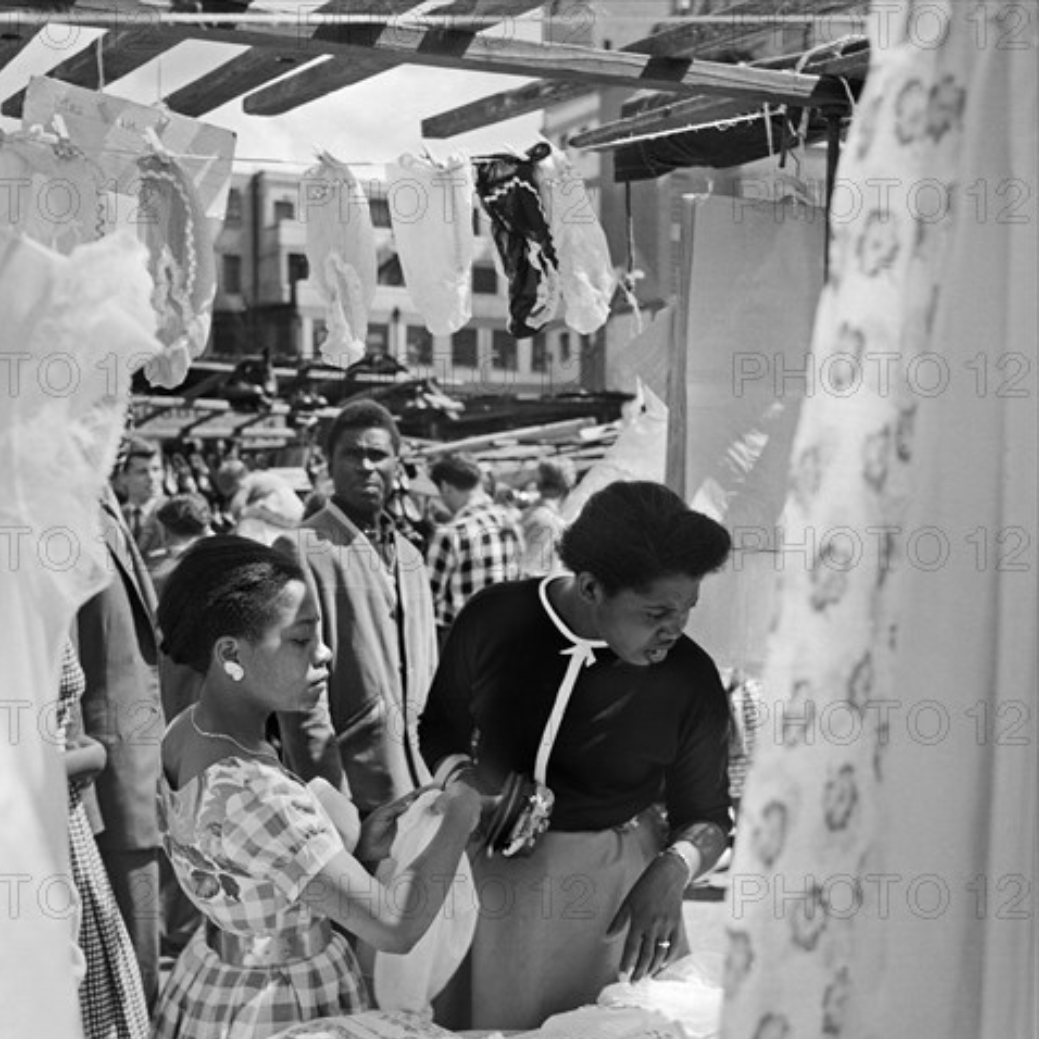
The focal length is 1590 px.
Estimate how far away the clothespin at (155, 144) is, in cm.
349.9
